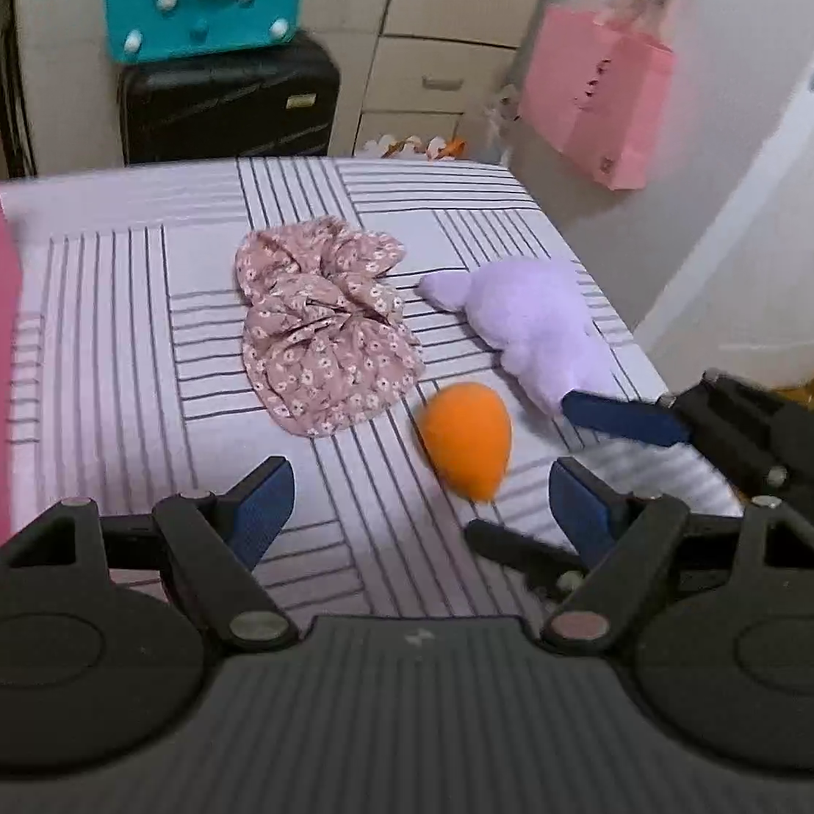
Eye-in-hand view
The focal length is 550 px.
Toward the pink floral cloth near <330, 354>: does the black suitcase near <261, 102> go closer to the camera or farther from the camera?
A) farther
B) closer
B

Is the pink floral cloth near <330, 354> thinner than 0.2m in width?
A) Yes
B) No
A

If the plush toy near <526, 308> stays put, does the black suitcase near <261, 102> need a nudge closer to the camera or farther from the camera to meet it?
A) farther
B) closer
B

To place the black suitcase near <261, 102> at the horizontal centre of the image, should we move it left or right?
A) left
B) right
B

To get the plush toy over to the black suitcase near <261, 102>, would it have to go right or left in the image?
A) left
B) right
A

The pink floral cloth near <330, 354> is the destination. Which way should the plush toy be pushed: left or right?
A) left
B) right
A

Vertically in the image, from the black suitcase near <261, 102> to the plush toy: up or down?
A) up
B) down
B

